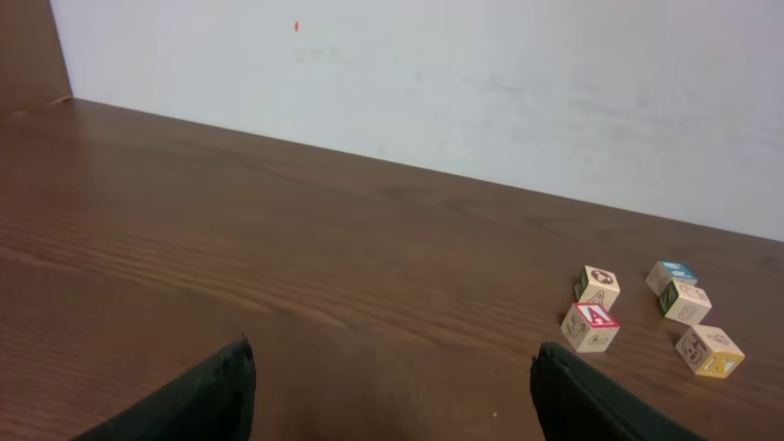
What's the approach distance from the fingertips to the cube at (708, 350) in mm? A rough figure will do.
Answer:
179 mm
Should the jaws be shifted right to match up with the cube at (708, 350)? True or false?
Answer:
true
